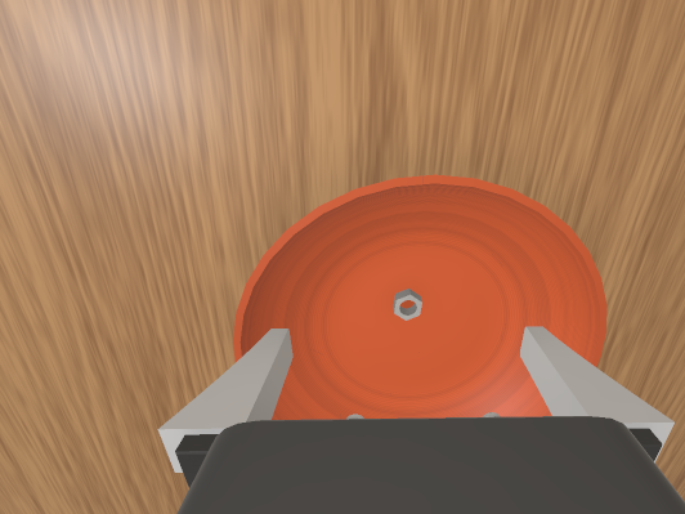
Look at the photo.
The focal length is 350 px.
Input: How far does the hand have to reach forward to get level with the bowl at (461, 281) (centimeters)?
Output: Approximately 3.5 cm
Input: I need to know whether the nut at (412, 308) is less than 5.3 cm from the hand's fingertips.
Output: Yes
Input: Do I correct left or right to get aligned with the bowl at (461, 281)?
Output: Right
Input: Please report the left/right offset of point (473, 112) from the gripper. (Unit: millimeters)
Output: Right by 28 mm
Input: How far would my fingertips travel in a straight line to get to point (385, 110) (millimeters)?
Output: Approximately 95 mm
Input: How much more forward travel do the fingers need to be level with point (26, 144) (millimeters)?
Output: Approximately 33 mm
